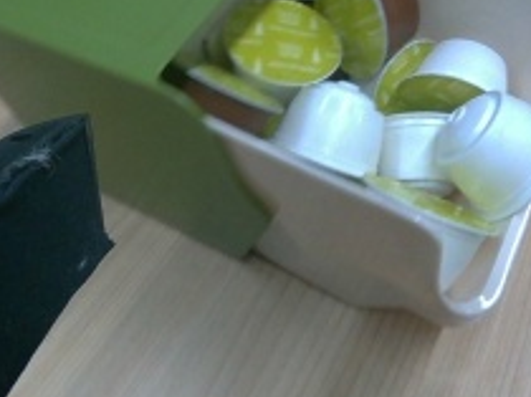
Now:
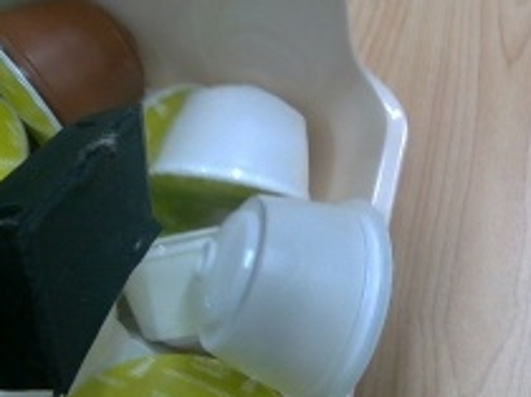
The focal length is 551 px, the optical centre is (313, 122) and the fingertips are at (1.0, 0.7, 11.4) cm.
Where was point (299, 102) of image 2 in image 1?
[506, 58]
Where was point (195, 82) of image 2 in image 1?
[434, 39]
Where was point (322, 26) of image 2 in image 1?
out of view
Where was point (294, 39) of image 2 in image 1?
[516, 15]
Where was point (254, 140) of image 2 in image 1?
[483, 69]
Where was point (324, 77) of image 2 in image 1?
[525, 48]
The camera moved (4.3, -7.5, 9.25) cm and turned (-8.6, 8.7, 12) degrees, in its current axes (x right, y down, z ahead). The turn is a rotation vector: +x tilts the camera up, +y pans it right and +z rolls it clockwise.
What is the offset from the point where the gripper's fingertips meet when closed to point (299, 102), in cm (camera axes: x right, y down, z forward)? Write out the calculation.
In image 1: (506, 58)
Lens distortion: small
Without the rotation = (506, 58) rotated by (8.6, -8.7, -12) degrees = (396, -54)
Shift in y = -54 - 102 = -156 px
Pixels from centre = -54 - 122 = -176 px
Depth = (focal length × move down - pixels from centre × move ahead) / shift = (551 × (-7.5) - (-176) × 9.25) / (-156) = (-4132.5 - (-1628)) / (-156) = -2504.5 / (-156) = 16.1 cm
Right of the camera = (x - centre x) × depth / focal length = (299 - 313) × 16.1 / 551 = -0.4 cm
Down from the camera = (y - centre y) × depth / focal length = (102 - 122) × 16.1 / 551 = -0.6 cm
From the fingertips = (right, down, depth) - fingertips = (-0.4, -0.6, 16.1) - (1.0, 0.7, 11.4) = (-1.4, -1.3, 4.7) cm
Between the fingers? no
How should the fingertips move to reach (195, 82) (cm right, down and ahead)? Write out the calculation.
In image 1: (434, 39)
Lens distortion: small
Without the rotation = (434, 39) rotated by (8.6, -8.7, -12) degrees = (323, -61)
Shift in y = -61 - 82 = -143 px
Pixels from centre = -61 - 122 = -183 px
Depth = (focal length × move down - pixels from centre × move ahead) / shift = (551 × (-7.5) - (-183) × 9.25) / (-143) = (-4132.5 - (-1692.75)) / (-143) = -2439.75 / (-143) = 17.1 cm
Right of the camera = (x - centre x) × depth / focal length = (195 - 313) × 17.1 / 551 = -3.7 cm
Down from the camera = (y - centre y) × depth / focal length = (82 - 122) × 17.1 / 551 = -1.2 cm
From the fingertips = (right, down, depth) - fingertips = (-3.7, -1.2, 17.1) - (1.0, 0.7, 11.4) = (-4.7, -1.9, 5.7) cm
Between the fingers? no
